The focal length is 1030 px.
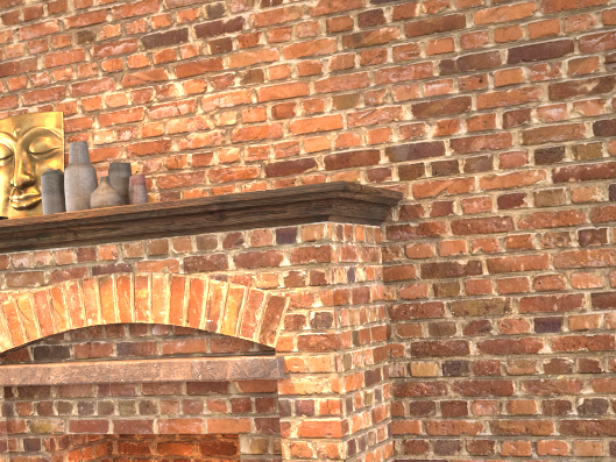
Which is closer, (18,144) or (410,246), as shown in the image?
(410,246)

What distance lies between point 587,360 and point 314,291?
104cm

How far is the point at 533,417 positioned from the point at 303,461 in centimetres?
90

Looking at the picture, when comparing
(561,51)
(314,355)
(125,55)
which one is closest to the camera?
(314,355)

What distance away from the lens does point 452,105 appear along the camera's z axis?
4.02 metres

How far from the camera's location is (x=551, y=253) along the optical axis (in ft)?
12.7

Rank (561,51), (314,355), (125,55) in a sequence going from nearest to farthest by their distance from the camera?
(314,355) < (561,51) < (125,55)

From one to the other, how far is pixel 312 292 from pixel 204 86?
1.24 m

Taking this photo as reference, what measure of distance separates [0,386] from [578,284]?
7.78 ft

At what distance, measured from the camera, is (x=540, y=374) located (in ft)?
12.6

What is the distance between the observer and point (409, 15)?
4100 mm

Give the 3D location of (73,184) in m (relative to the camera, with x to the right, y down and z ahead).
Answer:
(-1.00, -0.20, 4.39)

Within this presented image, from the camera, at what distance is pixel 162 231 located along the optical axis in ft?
12.6

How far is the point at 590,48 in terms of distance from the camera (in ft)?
12.6

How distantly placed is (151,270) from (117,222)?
223mm

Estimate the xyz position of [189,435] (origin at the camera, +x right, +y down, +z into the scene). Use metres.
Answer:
(-0.51, 0.89, 4.39)

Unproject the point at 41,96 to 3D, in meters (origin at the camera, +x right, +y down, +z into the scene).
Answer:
(-1.23, -0.62, 4.78)

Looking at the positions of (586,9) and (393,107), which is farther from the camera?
(393,107)

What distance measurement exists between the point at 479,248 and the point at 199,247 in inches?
41.6

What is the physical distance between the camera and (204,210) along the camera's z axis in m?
3.72

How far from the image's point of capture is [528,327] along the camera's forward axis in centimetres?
388

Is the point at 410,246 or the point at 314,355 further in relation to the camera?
the point at 410,246

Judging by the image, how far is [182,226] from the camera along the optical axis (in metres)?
3.82
